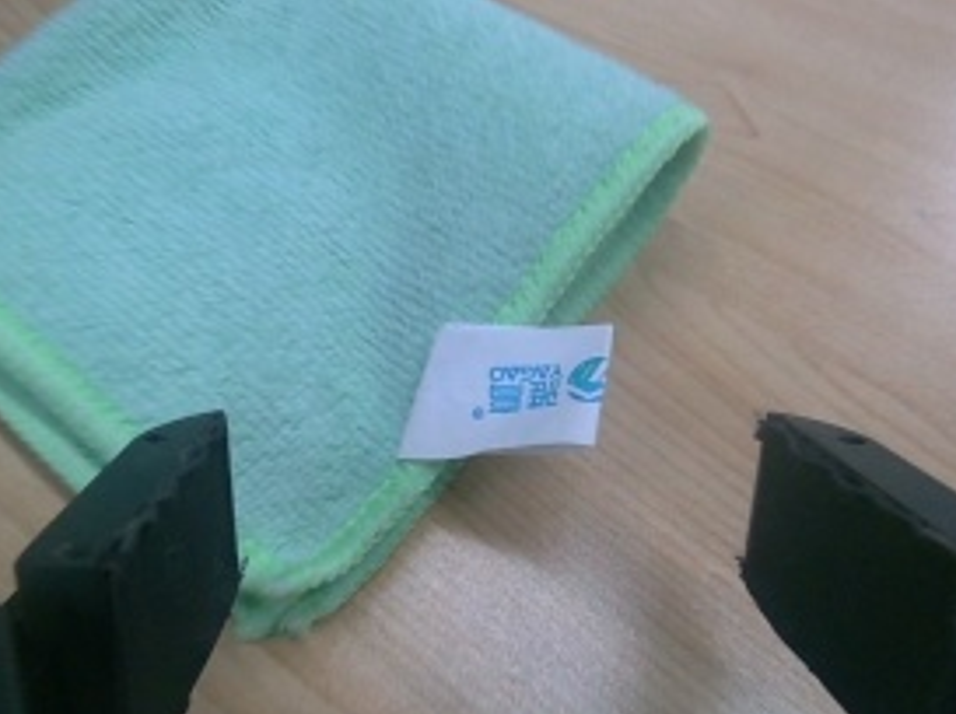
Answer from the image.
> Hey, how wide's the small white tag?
17 millimetres
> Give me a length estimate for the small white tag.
25 millimetres
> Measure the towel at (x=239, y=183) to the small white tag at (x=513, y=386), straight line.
70 millimetres
